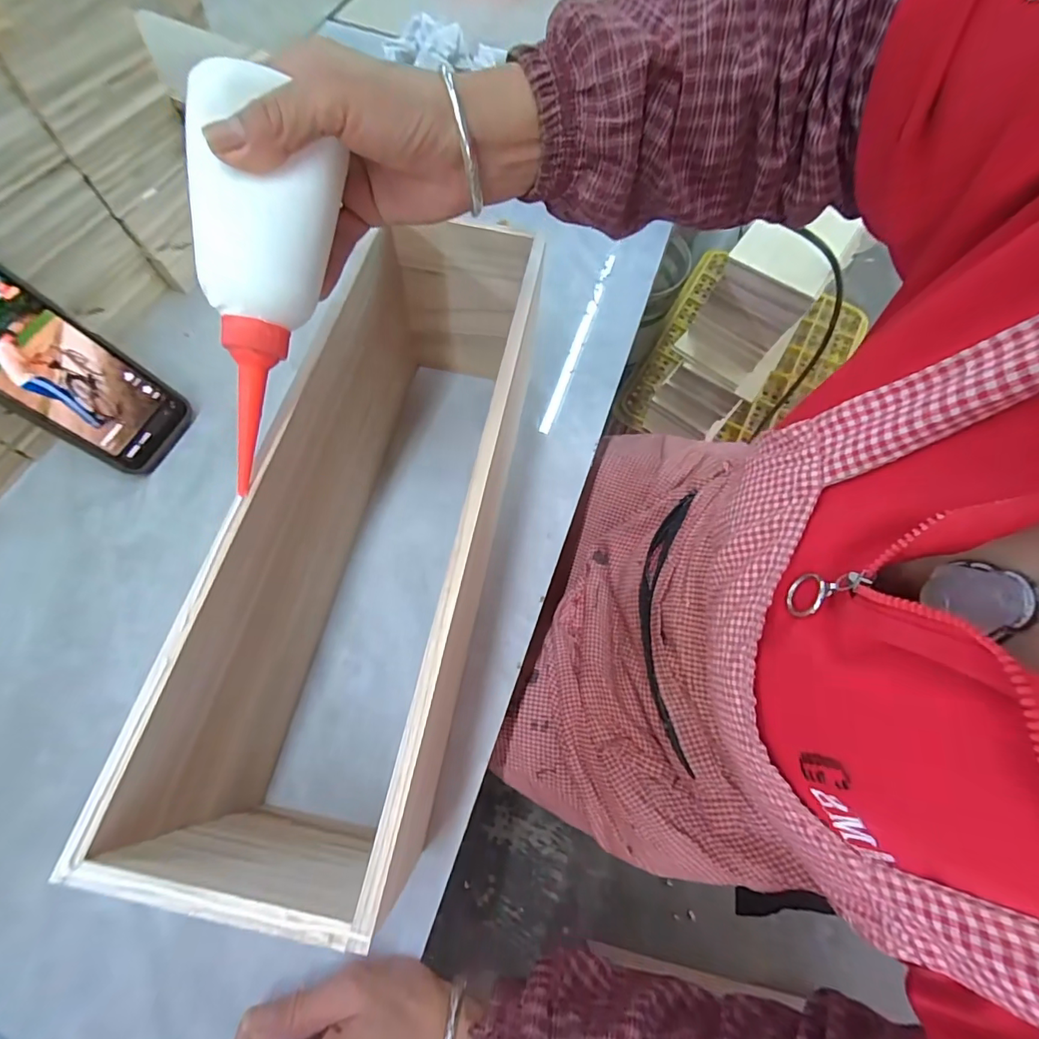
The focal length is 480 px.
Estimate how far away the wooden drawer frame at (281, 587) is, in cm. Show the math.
Opposite edges: (543, 237), (207, 919)
Actual span ≈ 51.7 cm
Span in the image = √((543 − 207)² + (919 − 237)²) = 760 px
Depth = focal length × actual span ÷ span in the image = 480 × 51.7 ÷ 760 = 32.7 cm
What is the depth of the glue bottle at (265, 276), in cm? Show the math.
Opposite edges: (243, 61), (243, 494)
Actual span ≈ 20.8 cm
Span in the image = 494 − 61 = 433 px
Depth = focal length × actual span ÷ span in the image = 480 × 20.8 ÷ 433 = 23.1 cm
